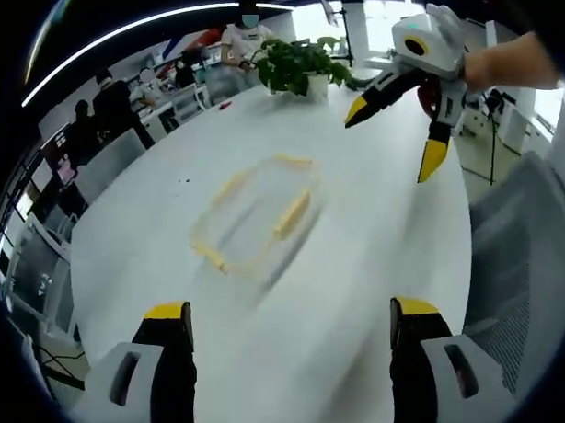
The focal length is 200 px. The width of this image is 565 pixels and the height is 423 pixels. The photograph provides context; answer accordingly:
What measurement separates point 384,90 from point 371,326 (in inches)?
11.08

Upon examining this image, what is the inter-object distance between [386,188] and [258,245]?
0.768 ft

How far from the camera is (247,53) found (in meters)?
1.073

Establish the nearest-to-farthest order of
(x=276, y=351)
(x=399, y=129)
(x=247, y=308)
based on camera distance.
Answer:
1. (x=276, y=351)
2. (x=247, y=308)
3. (x=399, y=129)

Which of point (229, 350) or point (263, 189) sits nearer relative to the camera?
point (229, 350)

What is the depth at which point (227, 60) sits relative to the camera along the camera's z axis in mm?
1100

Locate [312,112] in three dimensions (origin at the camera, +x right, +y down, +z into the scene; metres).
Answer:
(0.098, -0.333, 0.593)

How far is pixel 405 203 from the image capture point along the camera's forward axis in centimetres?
27.2

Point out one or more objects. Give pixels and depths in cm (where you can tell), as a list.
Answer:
- clear plastic food container (259, 216)
- round white table (378, 267): 21.7 cm
- potted green plant (300, 64): 53.7 cm

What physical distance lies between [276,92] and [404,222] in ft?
3.054

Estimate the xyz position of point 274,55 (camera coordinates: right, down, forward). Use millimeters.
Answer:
(-35, -559, 536)

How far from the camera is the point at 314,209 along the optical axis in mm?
304

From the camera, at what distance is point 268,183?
0.369 meters

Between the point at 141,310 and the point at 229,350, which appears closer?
the point at 229,350

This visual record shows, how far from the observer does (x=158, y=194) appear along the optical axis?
0.441 metres

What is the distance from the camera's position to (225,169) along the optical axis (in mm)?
439

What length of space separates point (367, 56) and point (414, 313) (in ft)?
17.528

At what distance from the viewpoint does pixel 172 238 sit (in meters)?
0.322
